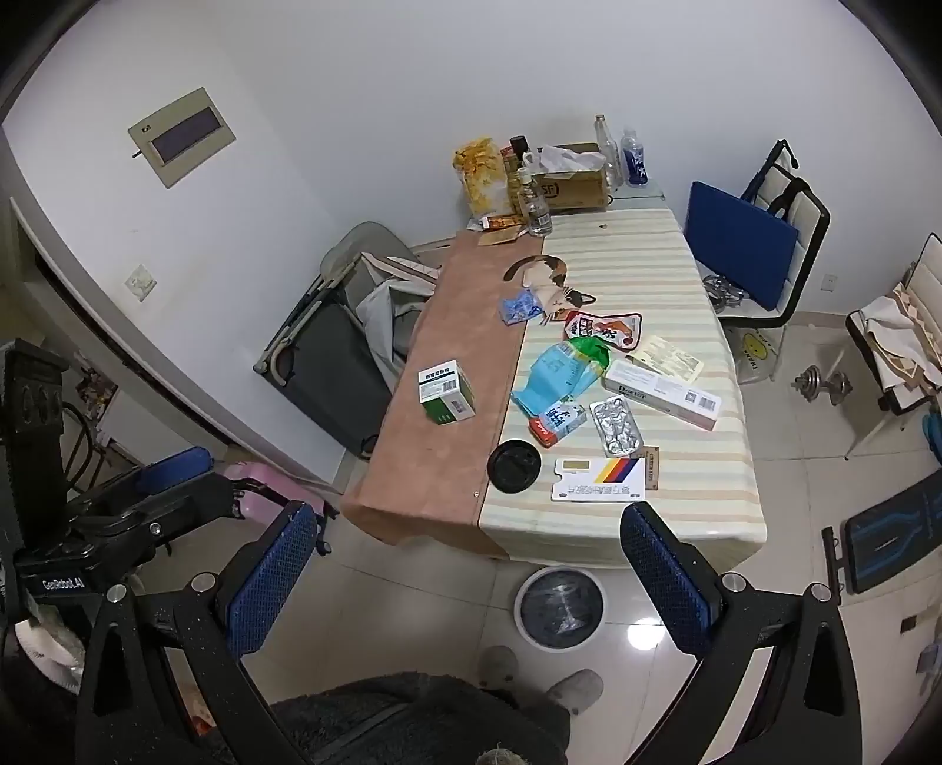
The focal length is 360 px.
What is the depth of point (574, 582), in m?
0.95
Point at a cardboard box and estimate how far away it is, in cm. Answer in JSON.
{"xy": [698, 407], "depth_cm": 49.1}
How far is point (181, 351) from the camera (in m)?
0.89
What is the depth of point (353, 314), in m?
1.41
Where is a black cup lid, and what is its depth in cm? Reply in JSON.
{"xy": [515, 463], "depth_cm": 58.2}
